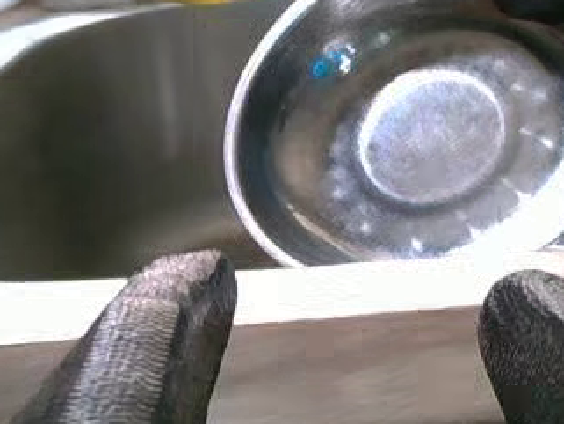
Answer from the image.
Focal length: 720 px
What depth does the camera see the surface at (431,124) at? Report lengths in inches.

It's roughly 11.2 inches from the lens.

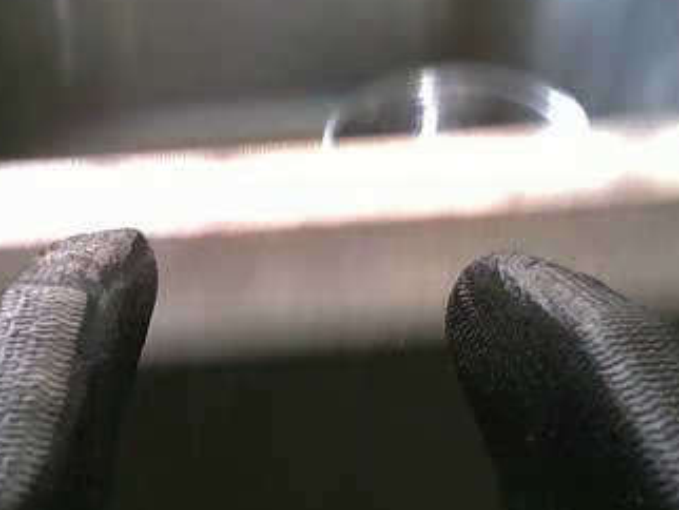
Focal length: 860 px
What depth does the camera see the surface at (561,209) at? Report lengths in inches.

It's roughly 6.7 inches from the lens.

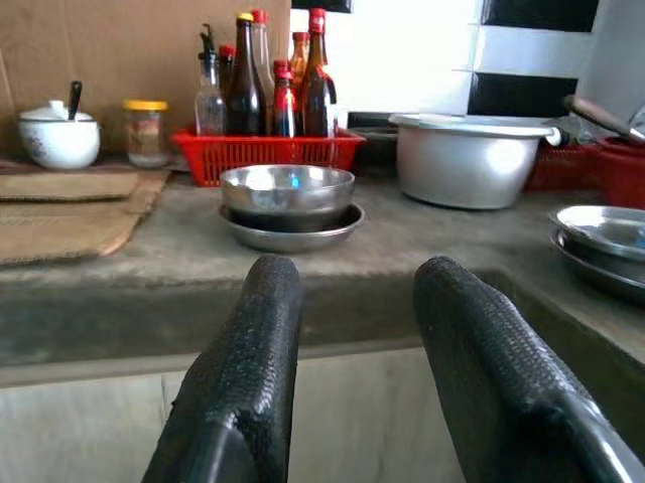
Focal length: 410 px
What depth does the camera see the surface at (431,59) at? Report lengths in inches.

It's roughly 35.8 inches from the lens.

